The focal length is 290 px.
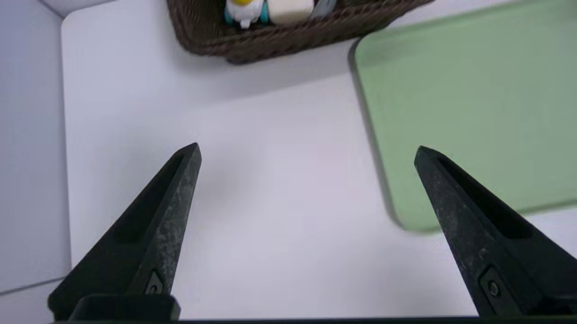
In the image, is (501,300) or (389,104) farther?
(389,104)

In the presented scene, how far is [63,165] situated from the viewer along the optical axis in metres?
0.409

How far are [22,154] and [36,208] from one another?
2.68 inches

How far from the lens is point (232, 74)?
416 millimetres

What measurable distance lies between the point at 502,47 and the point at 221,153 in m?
0.398

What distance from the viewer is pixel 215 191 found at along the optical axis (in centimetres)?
38.4

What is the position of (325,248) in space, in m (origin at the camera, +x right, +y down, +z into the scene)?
(0.046, 0.103, 0.353)

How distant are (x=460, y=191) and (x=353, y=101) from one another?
0.309 m

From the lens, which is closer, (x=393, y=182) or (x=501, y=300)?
(x=501, y=300)

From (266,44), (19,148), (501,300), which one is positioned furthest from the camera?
(19,148)

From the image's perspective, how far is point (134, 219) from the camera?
8.2 centimetres

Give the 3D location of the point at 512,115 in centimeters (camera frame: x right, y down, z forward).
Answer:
(28.0, -6.0, 35.8)

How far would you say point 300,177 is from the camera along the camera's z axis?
14.74 inches

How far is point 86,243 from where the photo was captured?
0.390m

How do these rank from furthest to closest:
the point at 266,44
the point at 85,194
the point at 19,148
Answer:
1. the point at 85,194
2. the point at 19,148
3. the point at 266,44

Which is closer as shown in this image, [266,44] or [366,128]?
[266,44]

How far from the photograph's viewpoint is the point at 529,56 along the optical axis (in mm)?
371

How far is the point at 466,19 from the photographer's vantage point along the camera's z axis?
38.8cm

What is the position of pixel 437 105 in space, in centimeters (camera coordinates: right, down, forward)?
(19.2, -7.5, 37.2)

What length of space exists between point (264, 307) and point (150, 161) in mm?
246

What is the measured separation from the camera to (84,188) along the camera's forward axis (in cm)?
40.7

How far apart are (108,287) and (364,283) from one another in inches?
12.88

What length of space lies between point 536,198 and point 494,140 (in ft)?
0.265
